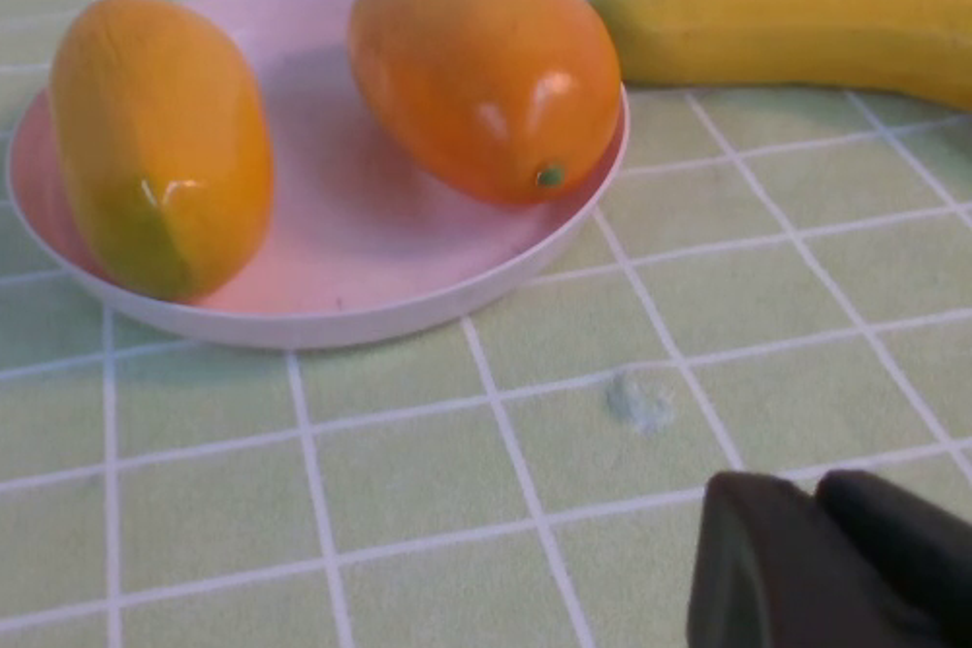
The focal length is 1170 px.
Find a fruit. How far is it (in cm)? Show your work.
Pixel: (162, 144)
Edge pixels: (59, 160), (267, 132)
Size in pixels = √((267 − 59)² + (160 − 132)²) = 210 px
Actual size ≈ 5.6 cm
Depth = focal length × actual size ÷ size in pixels = 1170 × 5.6 ÷ 210 = 31.2 cm
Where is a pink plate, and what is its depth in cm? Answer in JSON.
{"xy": [315, 202], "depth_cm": 37.4}
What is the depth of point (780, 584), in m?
0.09
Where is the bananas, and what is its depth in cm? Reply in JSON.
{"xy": [798, 22], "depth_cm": 37.9}
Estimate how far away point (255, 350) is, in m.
0.33
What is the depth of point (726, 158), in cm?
37.6
